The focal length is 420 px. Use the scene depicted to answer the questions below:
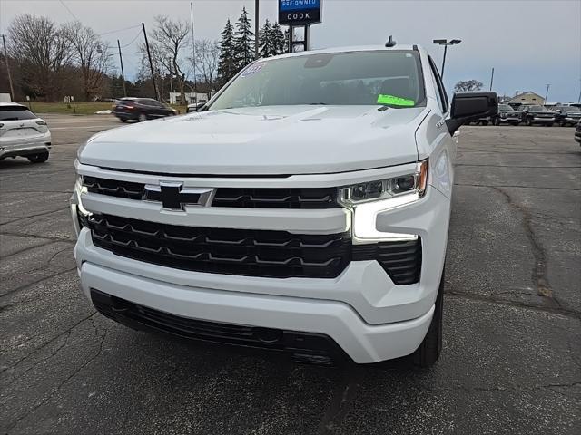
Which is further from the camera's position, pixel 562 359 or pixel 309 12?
pixel 309 12

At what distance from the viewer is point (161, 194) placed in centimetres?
178

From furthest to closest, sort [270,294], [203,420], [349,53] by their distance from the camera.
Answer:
[349,53]
[203,420]
[270,294]

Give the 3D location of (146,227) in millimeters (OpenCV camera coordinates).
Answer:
(-653, 47, 1926)

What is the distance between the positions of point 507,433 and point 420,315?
0.76 metres

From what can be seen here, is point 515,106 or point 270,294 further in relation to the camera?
point 515,106

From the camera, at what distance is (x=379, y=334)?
1668mm

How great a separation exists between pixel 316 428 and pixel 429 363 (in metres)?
0.67

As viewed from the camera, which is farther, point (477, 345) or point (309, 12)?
point (309, 12)

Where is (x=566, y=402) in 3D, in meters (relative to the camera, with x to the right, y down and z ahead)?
(1.38, 0.93, 2.12)

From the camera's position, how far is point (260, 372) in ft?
7.95

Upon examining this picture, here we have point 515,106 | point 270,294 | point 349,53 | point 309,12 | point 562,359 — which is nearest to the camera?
point 270,294

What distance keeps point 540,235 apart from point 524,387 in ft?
10.8

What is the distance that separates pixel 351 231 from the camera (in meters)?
1.63

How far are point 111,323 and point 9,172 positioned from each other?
30.0ft

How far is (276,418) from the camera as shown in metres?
2.06

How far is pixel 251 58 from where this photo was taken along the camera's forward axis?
205 feet

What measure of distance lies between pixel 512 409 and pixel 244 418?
4.30 ft

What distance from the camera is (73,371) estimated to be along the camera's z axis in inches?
98.0

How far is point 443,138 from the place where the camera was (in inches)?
97.2

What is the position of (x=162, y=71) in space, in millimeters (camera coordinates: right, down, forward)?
(-19818, -22619, 65438)

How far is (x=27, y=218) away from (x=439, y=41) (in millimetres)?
31372

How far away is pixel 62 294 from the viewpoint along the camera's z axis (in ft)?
11.5
